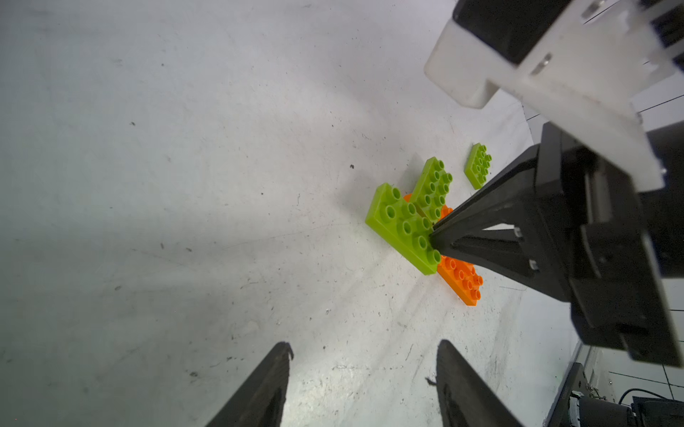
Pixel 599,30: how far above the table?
14.1 cm
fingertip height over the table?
5.6 cm
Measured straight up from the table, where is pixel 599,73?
13.8 cm
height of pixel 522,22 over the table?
12.6 cm
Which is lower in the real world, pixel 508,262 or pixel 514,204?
pixel 508,262
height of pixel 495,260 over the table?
7.4 cm
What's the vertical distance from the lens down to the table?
13.9 cm
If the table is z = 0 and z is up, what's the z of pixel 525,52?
12.4 cm
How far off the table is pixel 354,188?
0.0 cm
